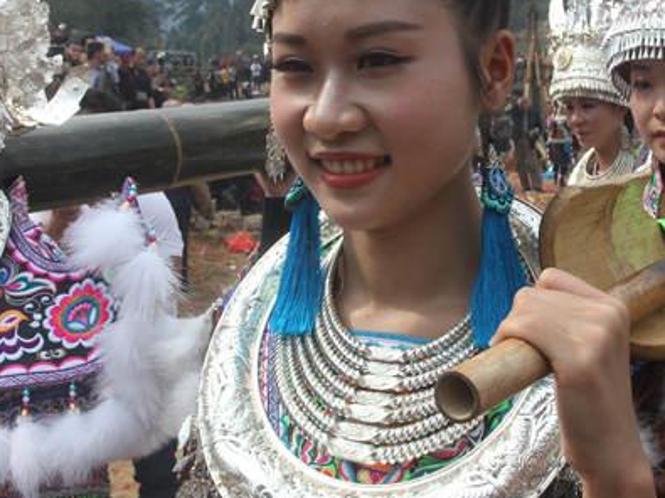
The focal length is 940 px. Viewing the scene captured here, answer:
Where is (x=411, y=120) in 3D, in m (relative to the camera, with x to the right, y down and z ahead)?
(0.13, -0.21, 1.49)

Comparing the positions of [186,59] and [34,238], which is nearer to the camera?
[34,238]

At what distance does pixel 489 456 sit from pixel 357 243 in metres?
0.50

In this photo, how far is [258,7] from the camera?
1.70m

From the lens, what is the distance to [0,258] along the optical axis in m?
2.40

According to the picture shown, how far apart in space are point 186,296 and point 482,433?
1.32m

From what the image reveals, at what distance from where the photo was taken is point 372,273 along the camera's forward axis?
1.78 metres

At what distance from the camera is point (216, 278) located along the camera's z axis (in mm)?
12540

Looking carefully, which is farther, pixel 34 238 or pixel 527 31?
pixel 527 31

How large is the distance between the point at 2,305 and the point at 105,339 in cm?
26

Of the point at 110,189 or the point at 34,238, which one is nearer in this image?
the point at 34,238

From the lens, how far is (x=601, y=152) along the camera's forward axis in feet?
19.3

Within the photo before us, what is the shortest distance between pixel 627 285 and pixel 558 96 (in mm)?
4932

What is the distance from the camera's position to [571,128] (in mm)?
6051

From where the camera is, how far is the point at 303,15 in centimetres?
153

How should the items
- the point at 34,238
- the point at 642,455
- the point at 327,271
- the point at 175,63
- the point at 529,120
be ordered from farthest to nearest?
the point at 175,63 > the point at 529,120 > the point at 34,238 > the point at 327,271 > the point at 642,455

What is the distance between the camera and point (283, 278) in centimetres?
189

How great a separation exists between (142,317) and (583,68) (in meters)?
4.02

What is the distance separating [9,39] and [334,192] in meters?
1.32

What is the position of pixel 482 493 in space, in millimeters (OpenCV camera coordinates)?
(231, 375, 1467)

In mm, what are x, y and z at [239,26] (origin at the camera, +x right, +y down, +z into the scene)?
(-4330, -10482, 44084)

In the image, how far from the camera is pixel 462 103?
1.55 metres

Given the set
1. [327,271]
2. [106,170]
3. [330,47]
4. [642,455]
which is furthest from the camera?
[106,170]
